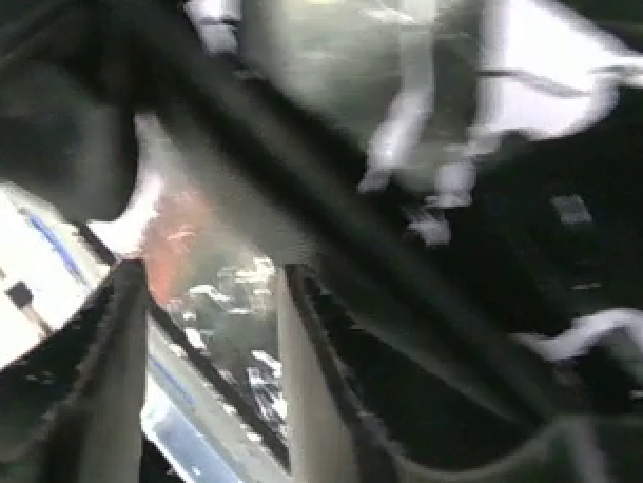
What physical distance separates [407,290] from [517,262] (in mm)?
25

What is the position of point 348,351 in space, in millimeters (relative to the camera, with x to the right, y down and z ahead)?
(3, 13, 104)

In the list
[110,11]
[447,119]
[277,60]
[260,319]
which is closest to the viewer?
[447,119]

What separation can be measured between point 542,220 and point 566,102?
0.065ft

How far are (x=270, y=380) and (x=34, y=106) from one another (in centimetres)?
14.4

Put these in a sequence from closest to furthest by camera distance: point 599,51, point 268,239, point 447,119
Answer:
point 599,51 < point 447,119 < point 268,239

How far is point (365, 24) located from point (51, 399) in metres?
0.056

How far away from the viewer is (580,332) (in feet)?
0.361

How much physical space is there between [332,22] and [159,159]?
106 millimetres

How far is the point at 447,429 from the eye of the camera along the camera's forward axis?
0.080 m

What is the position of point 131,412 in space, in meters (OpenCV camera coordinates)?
(-0.025, 0.022, 0.108)

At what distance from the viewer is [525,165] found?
0.095 m

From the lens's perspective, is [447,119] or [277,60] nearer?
[447,119]

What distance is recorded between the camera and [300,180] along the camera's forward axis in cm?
13.5

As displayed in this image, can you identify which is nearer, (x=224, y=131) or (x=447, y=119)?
(x=447, y=119)

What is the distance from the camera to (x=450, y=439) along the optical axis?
76 millimetres

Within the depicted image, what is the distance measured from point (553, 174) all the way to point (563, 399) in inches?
1.68

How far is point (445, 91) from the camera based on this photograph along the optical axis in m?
0.096

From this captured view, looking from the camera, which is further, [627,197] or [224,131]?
[224,131]

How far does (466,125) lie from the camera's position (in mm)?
98

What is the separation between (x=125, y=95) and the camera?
0.140m

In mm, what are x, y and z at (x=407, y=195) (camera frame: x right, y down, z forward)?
(12, -7, 119)

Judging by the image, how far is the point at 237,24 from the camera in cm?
12.3
